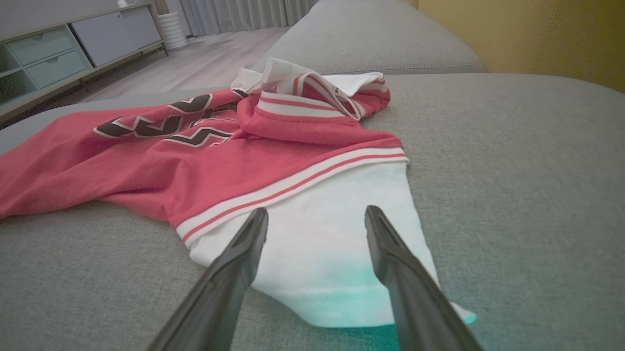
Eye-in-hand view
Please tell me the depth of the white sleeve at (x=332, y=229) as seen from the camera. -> 14.4 centimeters
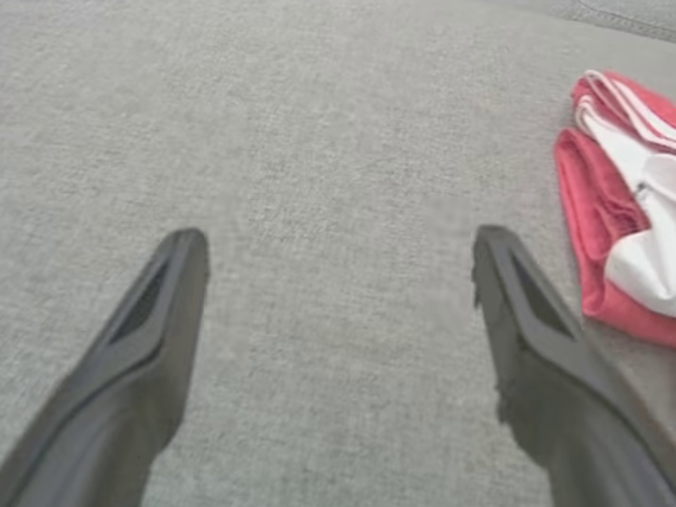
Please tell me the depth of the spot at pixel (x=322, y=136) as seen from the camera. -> 24.7 centimeters
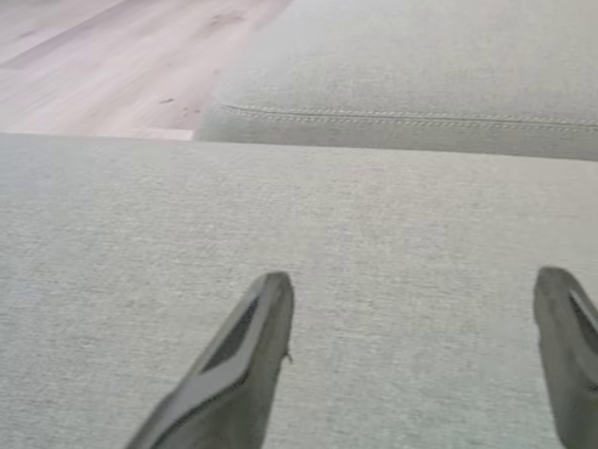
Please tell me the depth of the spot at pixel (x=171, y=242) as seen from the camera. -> 29.4 centimeters
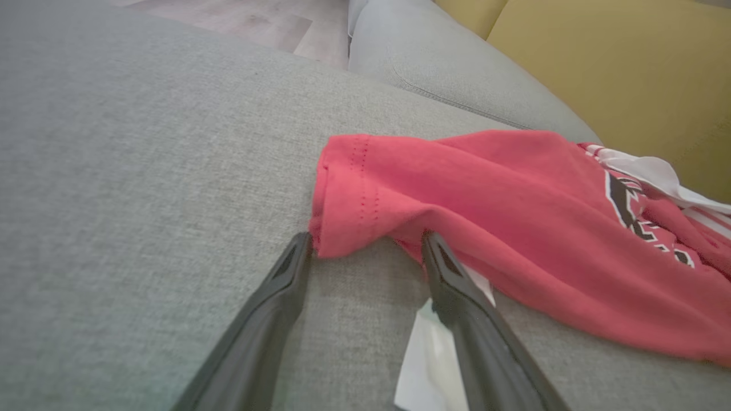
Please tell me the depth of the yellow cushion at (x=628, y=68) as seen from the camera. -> 64.9 centimeters
